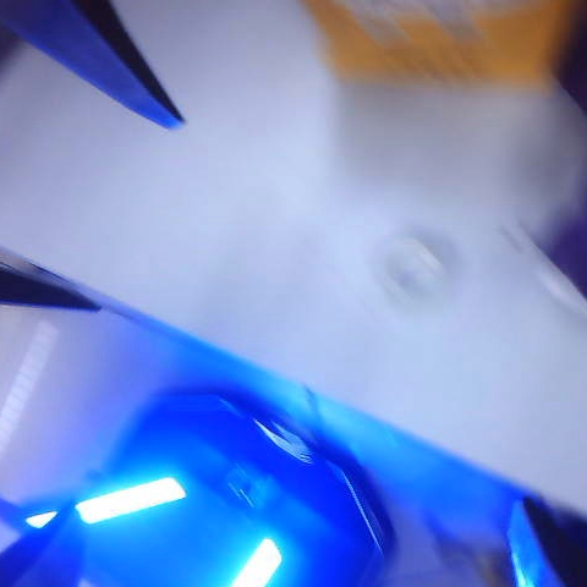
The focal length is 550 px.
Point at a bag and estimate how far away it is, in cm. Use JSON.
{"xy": [443, 38], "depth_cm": 32.2}
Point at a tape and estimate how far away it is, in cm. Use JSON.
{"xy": [412, 265], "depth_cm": 37.5}
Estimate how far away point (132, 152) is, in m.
0.416
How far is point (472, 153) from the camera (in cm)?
37.8
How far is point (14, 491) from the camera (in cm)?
119.0
